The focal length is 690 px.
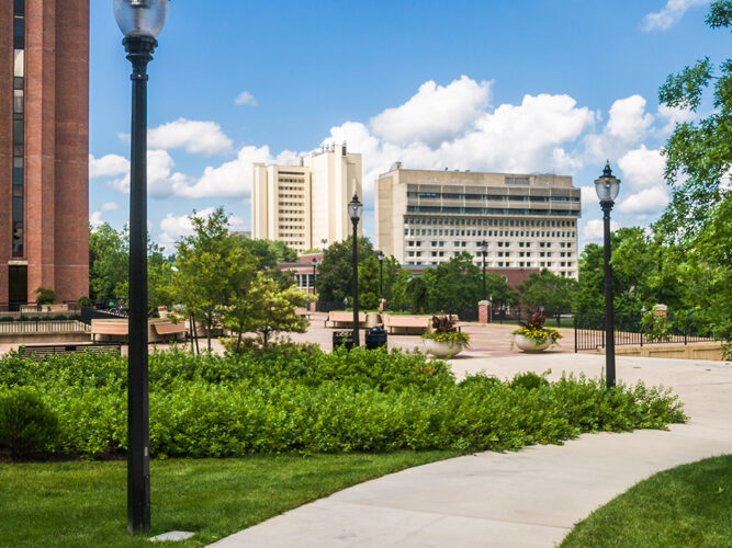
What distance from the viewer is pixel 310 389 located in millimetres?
11651

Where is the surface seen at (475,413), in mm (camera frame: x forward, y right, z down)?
(9820, 1547, 1978)

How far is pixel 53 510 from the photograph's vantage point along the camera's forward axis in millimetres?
5719

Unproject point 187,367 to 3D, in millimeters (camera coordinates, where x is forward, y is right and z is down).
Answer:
(13115, -3436, 1802)

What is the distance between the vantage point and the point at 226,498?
621 cm

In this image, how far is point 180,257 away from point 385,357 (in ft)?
23.1

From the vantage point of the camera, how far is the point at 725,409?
14.5 m

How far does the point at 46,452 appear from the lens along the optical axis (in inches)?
324

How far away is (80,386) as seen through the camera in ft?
38.4

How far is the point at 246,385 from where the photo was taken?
11.3 metres

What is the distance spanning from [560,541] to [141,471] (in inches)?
125

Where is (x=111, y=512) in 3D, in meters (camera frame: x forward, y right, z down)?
(5.69, -2.13, 2.00)

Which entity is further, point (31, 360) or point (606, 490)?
point (31, 360)

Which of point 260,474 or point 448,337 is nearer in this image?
point 260,474

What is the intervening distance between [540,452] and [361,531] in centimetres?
462

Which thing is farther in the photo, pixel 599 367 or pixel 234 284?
pixel 599 367

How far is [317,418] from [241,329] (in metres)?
8.04

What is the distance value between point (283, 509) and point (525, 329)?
2094cm

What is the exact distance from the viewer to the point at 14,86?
159 feet

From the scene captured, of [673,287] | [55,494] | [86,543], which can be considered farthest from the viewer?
[673,287]

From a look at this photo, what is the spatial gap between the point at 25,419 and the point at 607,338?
10.3 meters

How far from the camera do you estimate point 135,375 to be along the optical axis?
16.9 ft

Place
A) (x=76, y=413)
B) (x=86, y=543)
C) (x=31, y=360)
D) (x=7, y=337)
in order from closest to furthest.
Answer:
(x=86, y=543) < (x=76, y=413) < (x=31, y=360) < (x=7, y=337)
